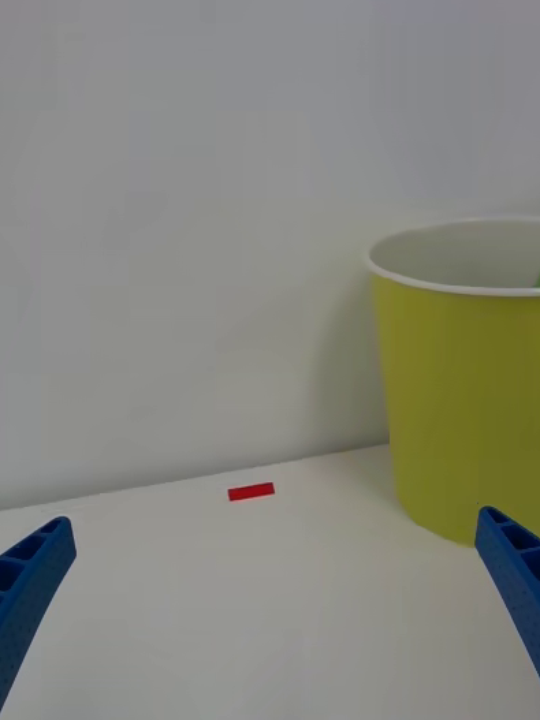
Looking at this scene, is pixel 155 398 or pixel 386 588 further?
pixel 155 398

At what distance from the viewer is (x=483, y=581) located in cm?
40.3

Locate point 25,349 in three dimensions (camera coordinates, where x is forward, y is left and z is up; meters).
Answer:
(0.498, 0.225, 0.010)

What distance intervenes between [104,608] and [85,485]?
0.557ft

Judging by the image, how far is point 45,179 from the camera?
44.2 centimetres

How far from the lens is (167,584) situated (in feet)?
1.440

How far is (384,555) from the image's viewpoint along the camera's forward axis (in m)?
0.439

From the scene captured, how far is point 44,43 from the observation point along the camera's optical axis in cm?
40.4

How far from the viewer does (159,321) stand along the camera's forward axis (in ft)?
1.649

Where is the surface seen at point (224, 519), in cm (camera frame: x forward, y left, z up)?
(50.3, 4.2, -15.1)

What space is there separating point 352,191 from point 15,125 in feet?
0.911

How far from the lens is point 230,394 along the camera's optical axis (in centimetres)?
54.3

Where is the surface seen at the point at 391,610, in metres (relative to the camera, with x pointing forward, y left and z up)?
(0.390, -0.090, -0.186)

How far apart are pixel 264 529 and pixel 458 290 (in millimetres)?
279

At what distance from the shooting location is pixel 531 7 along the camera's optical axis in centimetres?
44.1

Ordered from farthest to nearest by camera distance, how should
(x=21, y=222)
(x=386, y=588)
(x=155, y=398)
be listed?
(x=155, y=398) → (x=21, y=222) → (x=386, y=588)

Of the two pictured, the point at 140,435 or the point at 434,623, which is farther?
the point at 140,435

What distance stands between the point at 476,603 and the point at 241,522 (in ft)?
0.695

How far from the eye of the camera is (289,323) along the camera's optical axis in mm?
520

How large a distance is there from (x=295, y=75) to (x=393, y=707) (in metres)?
0.462

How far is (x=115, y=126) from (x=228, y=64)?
10.2 centimetres

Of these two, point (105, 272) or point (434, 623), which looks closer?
point (434, 623)

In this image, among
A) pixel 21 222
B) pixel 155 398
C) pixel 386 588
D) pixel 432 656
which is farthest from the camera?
pixel 155 398
